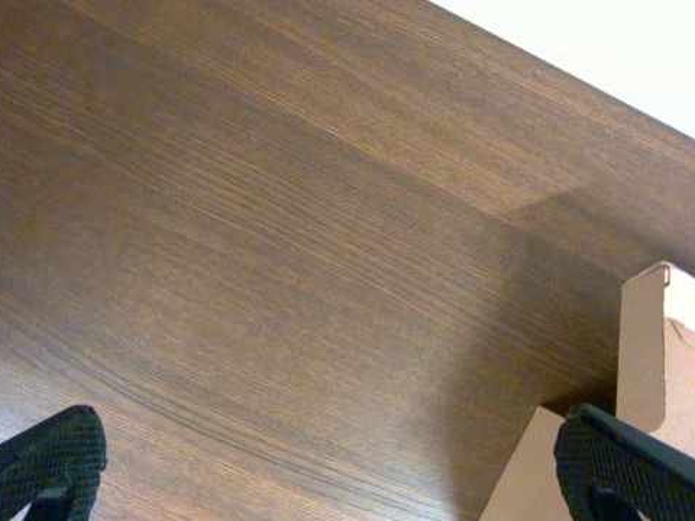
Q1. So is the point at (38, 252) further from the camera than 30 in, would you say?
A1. no

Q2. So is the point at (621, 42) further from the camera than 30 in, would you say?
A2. no

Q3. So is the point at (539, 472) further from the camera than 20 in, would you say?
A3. no

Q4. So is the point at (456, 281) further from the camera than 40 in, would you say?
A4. no

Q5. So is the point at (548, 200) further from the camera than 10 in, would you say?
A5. yes

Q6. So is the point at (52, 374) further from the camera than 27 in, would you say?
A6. no

